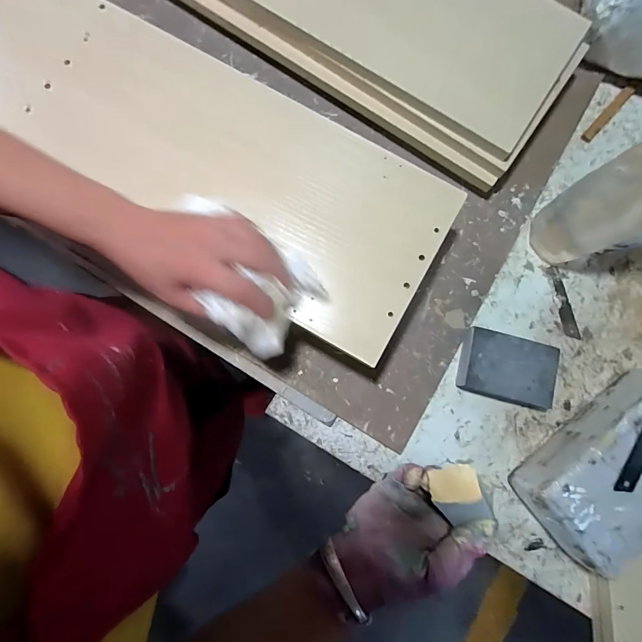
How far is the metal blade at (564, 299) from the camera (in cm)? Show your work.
Endpoints: (550, 266), (574, 339)
True span ≈ 9.3 cm
Apparent span = √((574 - 550)² + (339 - 266)²) = 77 px
Focal length ≈ 360 px
Distance from the camera = focal length · true span / apparent span = 360 · 9.3 / 77 = 43.5 cm
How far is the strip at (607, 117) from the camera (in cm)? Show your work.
Endpoints: (632, 87), (583, 141)
True span ≈ 9.7 cm
Apparent span = √((632 - 583)² + (141 - 87)²) = 73 px
Distance from the camera = focal length · true span / apparent span = 360 · 9.7 / 73 = 47.8 cm
